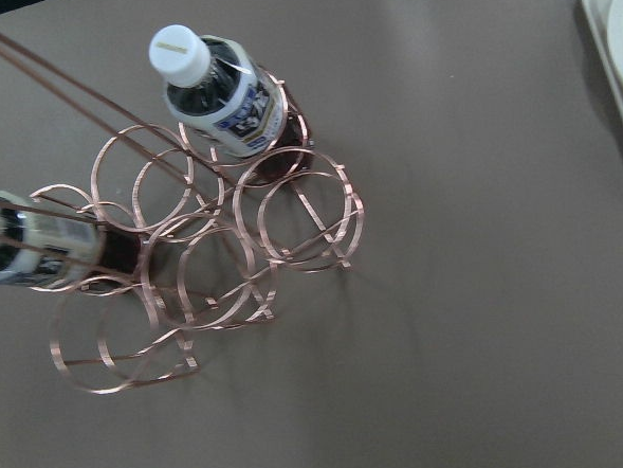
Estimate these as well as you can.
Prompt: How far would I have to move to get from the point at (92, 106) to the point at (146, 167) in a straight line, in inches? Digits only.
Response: 4.1

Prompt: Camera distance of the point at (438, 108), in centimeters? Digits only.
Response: 46.2

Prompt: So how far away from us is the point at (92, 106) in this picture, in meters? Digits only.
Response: 0.539

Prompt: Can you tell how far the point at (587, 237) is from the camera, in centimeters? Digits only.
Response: 41.2

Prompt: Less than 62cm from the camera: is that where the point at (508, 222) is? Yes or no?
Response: Yes

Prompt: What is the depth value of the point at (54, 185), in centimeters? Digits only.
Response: 51.8

